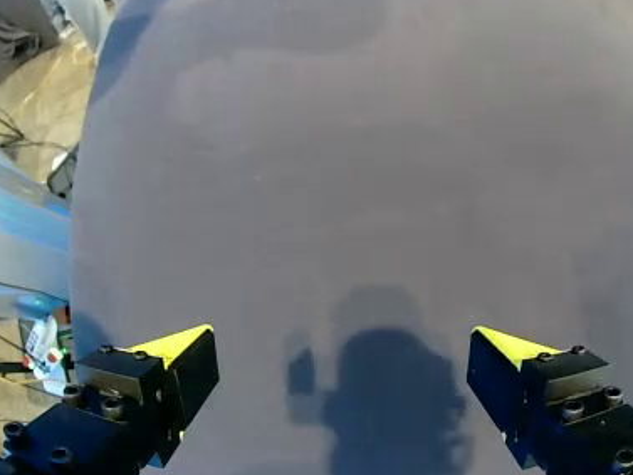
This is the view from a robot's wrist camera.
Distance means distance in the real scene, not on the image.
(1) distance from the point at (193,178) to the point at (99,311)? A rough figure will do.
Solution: About 17 cm apart.
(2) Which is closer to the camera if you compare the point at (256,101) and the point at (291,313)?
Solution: That's the point at (291,313).
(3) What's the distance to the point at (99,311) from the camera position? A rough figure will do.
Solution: It's about 31 cm away.
